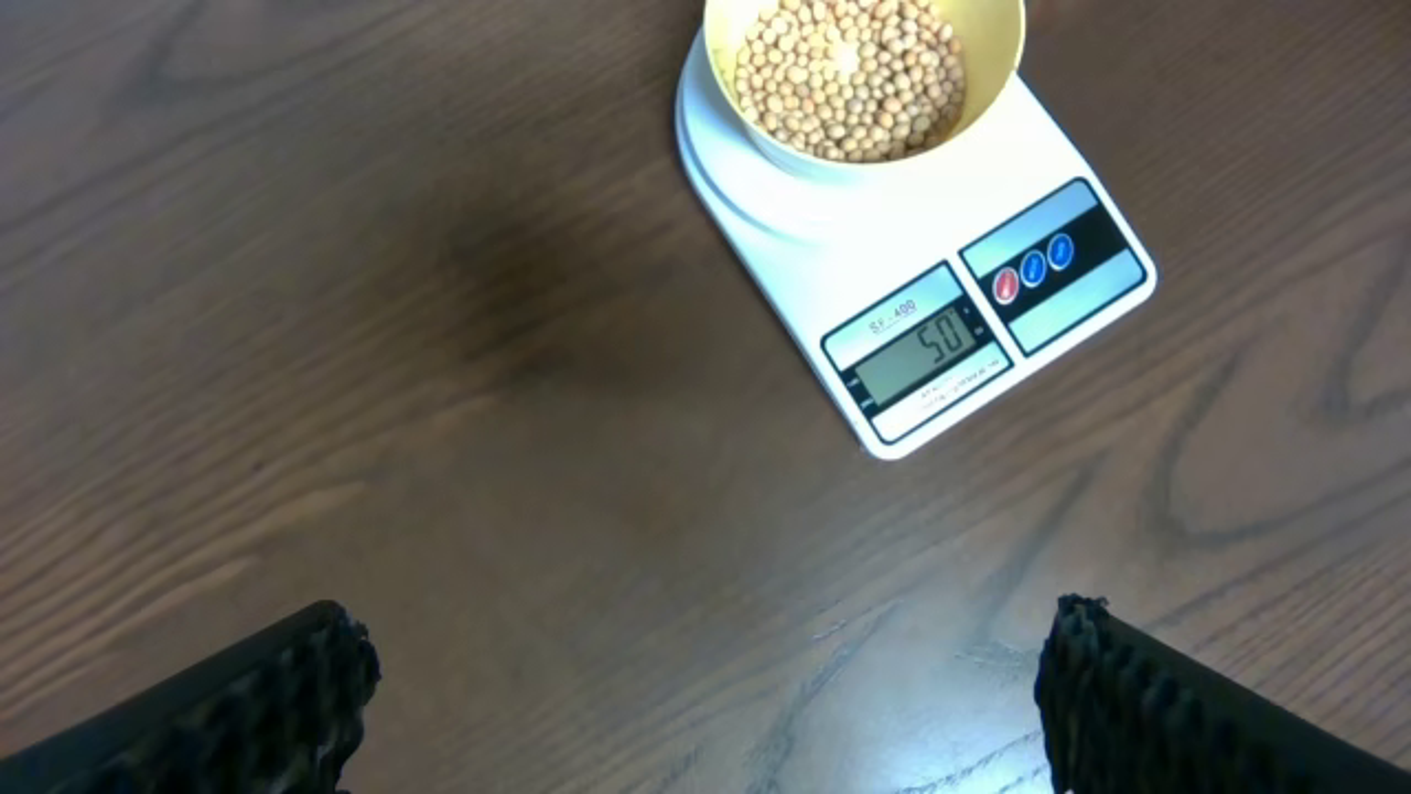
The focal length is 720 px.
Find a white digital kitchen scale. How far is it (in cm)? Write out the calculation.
Location: (938, 279)
Edge pixels: (755, 277), (1032, 97)
Apparent size = √((1032 − 755)² + (277 − 97)²) = 330 px
True size ≈ 15.1 cm
Depth = focal length × true size / apparent size = 720 × 15.1 / 330 = 32.9 cm
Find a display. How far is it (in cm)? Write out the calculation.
Location: (929, 349)
Edge pixels: (867, 387), (964, 325)
Apparent size = √((964 − 867)² + (387 − 325)²) = 115 px
True size ≈ 5.1 cm
Depth = focal length × true size / apparent size = 720 × 5.1 / 115 = 31.9 cm
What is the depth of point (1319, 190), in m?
0.333
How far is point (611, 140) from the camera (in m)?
0.354
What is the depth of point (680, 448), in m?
0.326
